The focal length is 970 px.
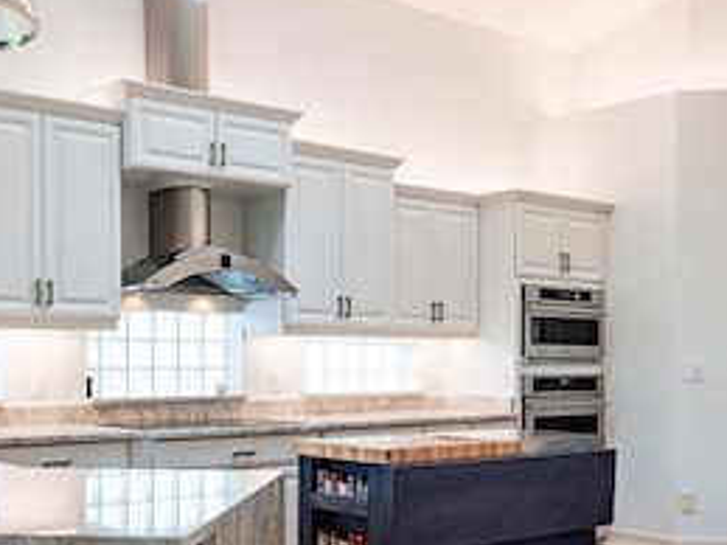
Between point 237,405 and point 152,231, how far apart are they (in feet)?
3.56

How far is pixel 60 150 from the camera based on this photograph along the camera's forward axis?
454 centimetres

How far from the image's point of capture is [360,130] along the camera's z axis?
247 inches

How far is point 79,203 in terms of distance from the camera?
15.1 feet

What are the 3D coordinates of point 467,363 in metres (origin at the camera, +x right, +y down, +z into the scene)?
(0.68, 0.61, 6.43)

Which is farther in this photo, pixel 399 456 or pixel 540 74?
pixel 540 74

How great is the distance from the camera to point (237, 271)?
492cm

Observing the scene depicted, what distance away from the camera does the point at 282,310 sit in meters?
5.31

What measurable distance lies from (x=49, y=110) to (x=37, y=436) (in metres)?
1.50

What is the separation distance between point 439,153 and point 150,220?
7.68ft

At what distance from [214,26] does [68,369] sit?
2153 millimetres

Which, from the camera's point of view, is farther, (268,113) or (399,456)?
(268,113)

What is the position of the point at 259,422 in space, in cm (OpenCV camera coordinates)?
(-56, 81, 515)

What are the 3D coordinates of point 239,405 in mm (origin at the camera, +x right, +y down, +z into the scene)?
(-701, 758, 5425)

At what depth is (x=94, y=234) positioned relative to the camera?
15.2 ft

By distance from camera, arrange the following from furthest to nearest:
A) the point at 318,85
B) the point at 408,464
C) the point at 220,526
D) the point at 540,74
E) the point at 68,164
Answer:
the point at 540,74 > the point at 318,85 > the point at 68,164 > the point at 408,464 > the point at 220,526

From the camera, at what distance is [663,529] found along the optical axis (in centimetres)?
609

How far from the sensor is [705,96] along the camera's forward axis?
629cm

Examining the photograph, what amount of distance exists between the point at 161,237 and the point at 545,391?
272 centimetres

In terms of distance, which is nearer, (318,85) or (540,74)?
(318,85)

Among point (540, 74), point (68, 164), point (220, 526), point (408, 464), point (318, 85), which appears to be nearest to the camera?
point (220, 526)

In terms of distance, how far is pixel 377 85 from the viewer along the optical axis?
6.41 metres

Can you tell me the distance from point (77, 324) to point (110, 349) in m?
0.53
